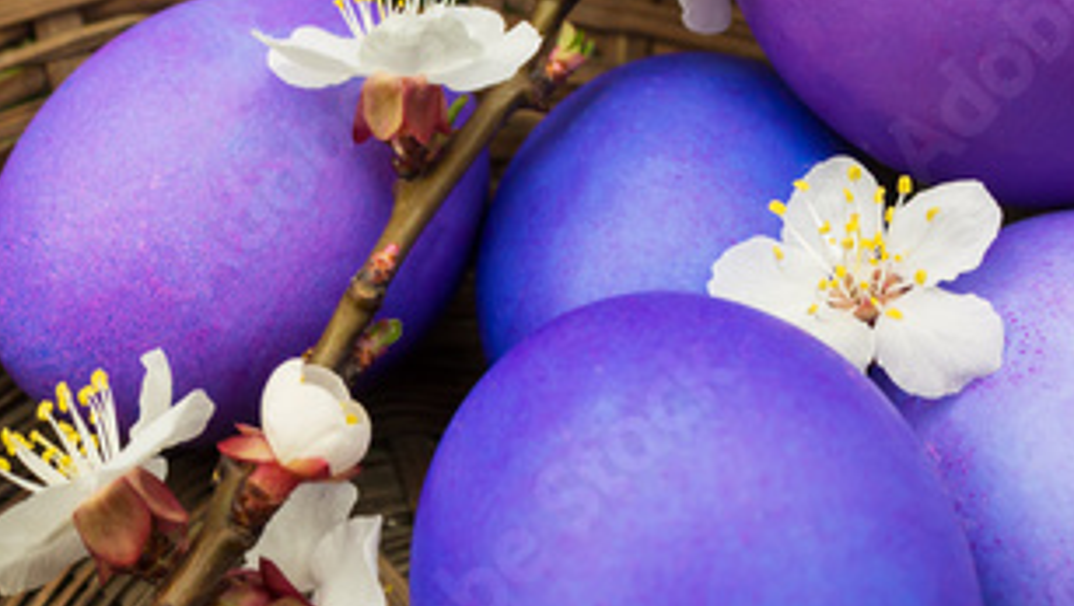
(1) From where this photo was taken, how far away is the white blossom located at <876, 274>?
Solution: 23.2 centimetres
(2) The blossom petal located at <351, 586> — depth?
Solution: 21.0 centimetres
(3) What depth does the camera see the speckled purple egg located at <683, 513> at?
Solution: 19.8 centimetres
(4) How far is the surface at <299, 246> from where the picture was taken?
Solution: 24.3 centimetres
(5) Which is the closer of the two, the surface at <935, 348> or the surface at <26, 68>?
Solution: the surface at <935, 348>
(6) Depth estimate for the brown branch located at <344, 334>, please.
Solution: 22.1 centimetres
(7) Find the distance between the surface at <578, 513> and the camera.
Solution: 20.0 centimetres
